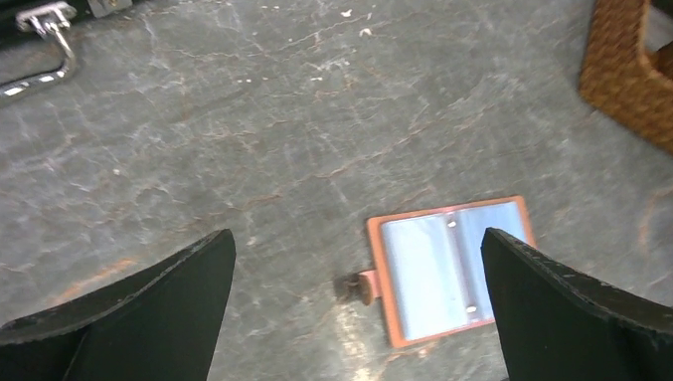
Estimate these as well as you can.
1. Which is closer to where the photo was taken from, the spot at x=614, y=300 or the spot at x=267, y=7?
spot at x=614, y=300
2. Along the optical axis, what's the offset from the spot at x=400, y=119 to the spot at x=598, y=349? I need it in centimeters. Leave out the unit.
-31.3
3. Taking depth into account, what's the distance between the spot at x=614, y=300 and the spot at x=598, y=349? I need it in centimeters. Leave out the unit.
1.4
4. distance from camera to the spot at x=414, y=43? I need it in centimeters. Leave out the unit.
41.3
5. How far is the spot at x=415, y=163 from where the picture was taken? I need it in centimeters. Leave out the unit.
38.0
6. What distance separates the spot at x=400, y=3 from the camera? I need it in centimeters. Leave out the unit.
42.0
